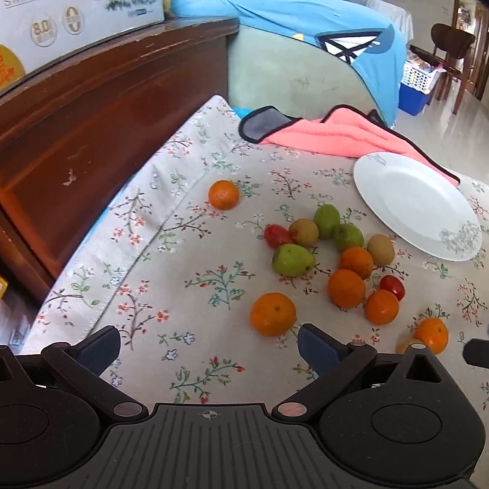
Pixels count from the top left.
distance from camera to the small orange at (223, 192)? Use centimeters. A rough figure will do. roughly 28 cm
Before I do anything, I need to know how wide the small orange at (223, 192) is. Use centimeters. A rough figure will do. roughly 3 cm
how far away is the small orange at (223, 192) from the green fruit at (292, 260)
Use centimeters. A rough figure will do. roughly 10 cm
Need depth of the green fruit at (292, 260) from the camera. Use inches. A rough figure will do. roughly 9 in
